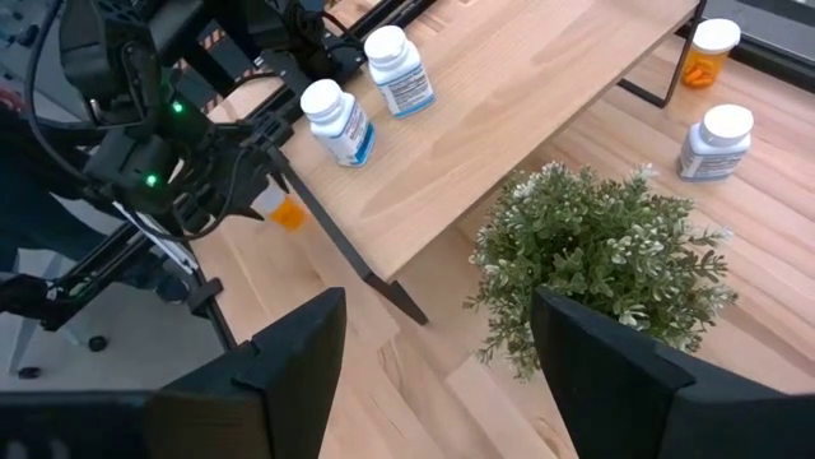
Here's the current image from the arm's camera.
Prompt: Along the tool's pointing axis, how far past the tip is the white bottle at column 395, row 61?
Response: In the pointing direction, the distance still to close between the jaws and the white bottle at column 395, row 61 is 324 millimetres.

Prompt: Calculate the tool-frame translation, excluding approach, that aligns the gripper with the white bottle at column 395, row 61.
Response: Aligning the claw with the white bottle at column 395, row 61 in the end effector's frame takes 18 millimetres left and 68 millimetres up.

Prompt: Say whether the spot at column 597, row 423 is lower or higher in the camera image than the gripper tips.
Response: In the camera image, the spot at column 597, row 423 appears lower than the gripper tips.

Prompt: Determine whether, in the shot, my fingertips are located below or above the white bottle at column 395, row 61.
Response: The fingertips appear below the white bottle at column 395, row 61 in the shot.

